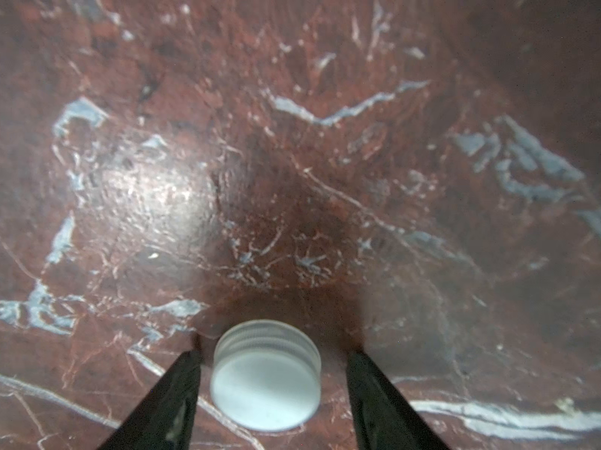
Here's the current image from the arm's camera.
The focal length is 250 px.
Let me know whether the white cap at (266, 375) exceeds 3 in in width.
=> No.
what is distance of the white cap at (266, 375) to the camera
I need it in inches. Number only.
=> 3.4
